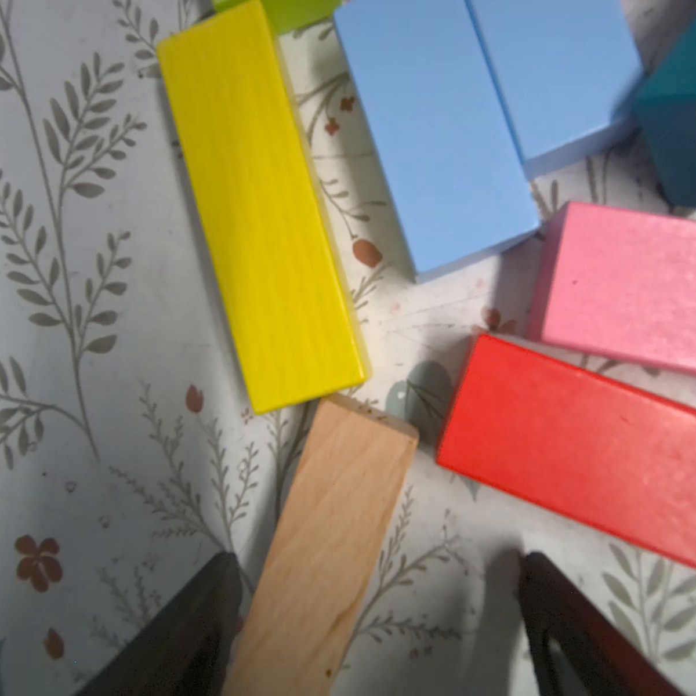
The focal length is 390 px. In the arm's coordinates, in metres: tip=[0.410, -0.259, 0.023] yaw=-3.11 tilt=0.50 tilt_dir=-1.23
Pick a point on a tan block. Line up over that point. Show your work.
Tan block: at (329, 542)
Where the gripper would land: (379, 567)
Gap right in the image: about -0.011 m
Gap up in the image: about 0.008 m
Image right, in the arm's axes = (cos(yaw), sin(yaw)) = (cos(-3.11), sin(-3.11)) = (-1.000, -0.032)
Image up, in the arm's axes = (-sin(yaw), cos(yaw)) = (0.032, -1.000)
Move = gap right * image right + gap up * image up = -0.011 * (-1.000, -0.032) + 0.008 * (0.032, -1.000) = (0.011, -0.008) m
Goal = tip + move = (0.410, -0.259) + (0.011, -0.008) = (0.421, -0.267) m
Distance to move = sqrt(0.011^2 + (-0.008)^2) = 0.014 m
Lined up before moving (within 0.02 m)? 0.014 < 0.02, so yes
